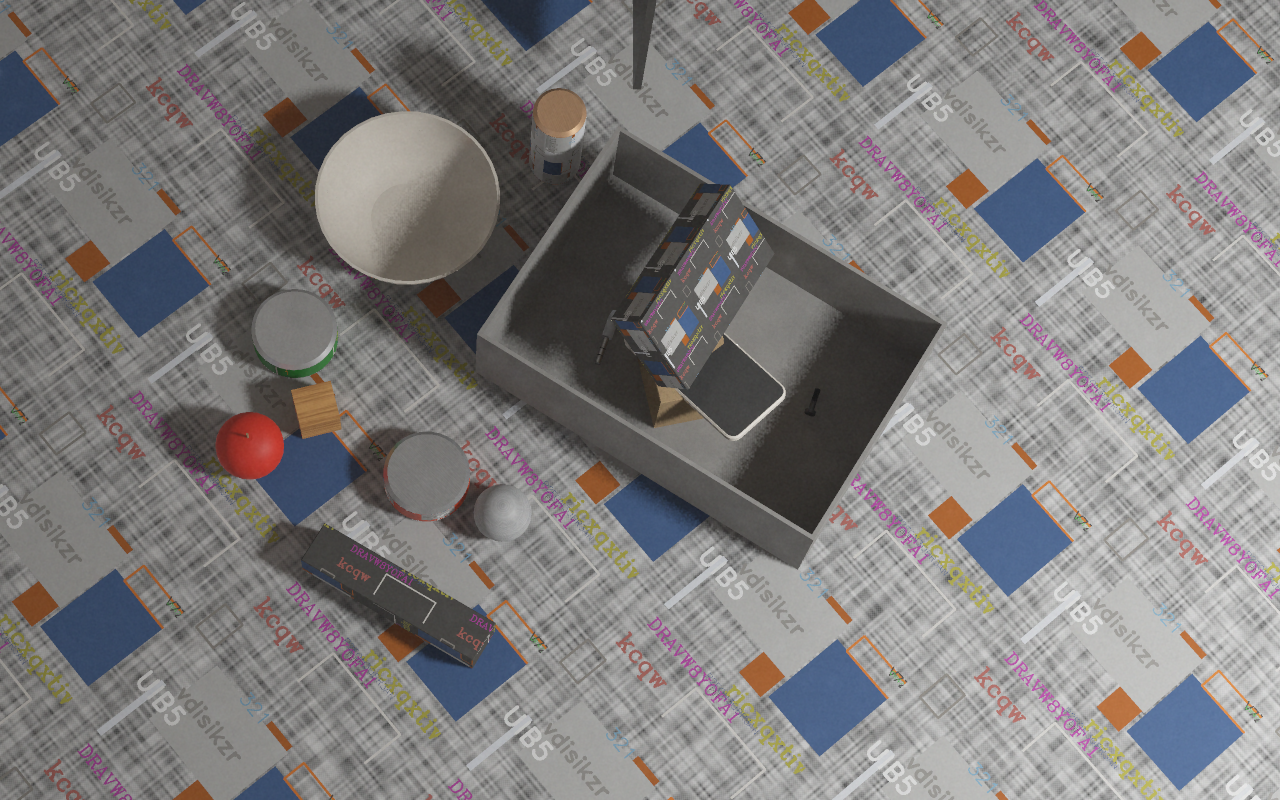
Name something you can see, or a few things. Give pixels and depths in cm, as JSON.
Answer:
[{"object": "ball", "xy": [502, 512], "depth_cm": 268.4}, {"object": "bowl", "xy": [407, 197], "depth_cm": 282.8}]

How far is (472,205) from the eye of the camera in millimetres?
2813

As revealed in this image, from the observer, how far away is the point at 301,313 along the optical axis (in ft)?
9.025

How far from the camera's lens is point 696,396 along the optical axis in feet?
8.830

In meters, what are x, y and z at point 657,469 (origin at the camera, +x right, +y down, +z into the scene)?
(0.017, 0.068, 2.719)

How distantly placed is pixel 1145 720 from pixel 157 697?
966mm

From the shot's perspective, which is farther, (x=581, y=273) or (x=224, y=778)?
(x=581, y=273)

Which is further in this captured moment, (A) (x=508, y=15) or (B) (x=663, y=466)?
(A) (x=508, y=15)

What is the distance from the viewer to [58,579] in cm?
269.1

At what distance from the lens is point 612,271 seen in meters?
2.821

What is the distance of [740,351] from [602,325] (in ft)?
0.550

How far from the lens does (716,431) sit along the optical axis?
277.9cm

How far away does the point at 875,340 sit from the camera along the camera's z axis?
2819mm

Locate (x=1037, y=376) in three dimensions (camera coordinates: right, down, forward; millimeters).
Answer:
(406, -24, 2823)

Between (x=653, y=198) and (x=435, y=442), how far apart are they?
13.86 inches

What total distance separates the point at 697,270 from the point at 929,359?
0.307 meters

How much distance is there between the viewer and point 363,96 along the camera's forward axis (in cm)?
286.1
